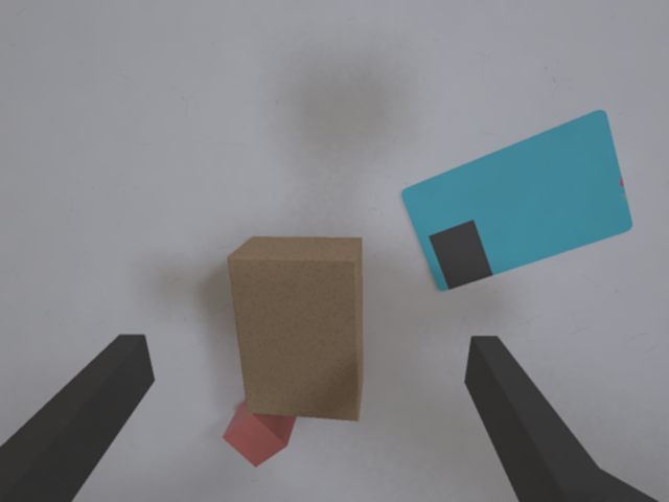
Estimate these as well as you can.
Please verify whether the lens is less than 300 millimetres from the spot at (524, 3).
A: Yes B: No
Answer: A
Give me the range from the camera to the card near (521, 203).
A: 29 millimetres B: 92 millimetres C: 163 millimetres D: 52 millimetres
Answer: C
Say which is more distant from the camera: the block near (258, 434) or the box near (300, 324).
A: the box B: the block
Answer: B
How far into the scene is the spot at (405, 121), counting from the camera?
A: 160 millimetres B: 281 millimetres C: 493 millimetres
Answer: A
